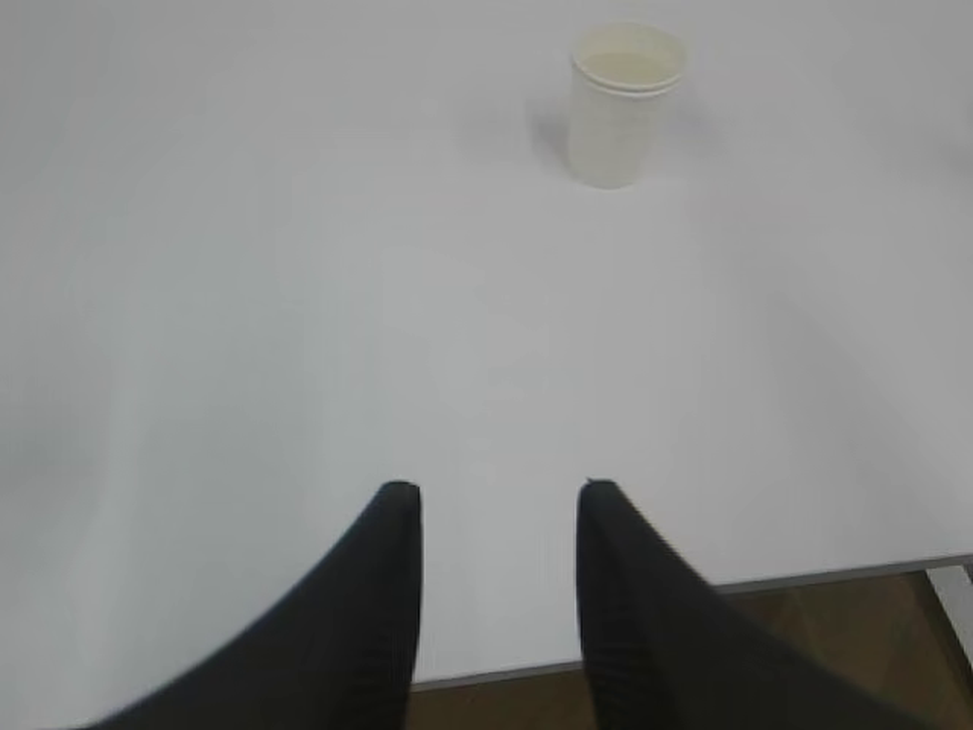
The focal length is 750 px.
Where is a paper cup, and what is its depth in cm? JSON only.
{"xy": [627, 64], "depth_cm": 48.4}
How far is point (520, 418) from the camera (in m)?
0.394
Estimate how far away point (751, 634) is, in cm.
7.6
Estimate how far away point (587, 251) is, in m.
0.472
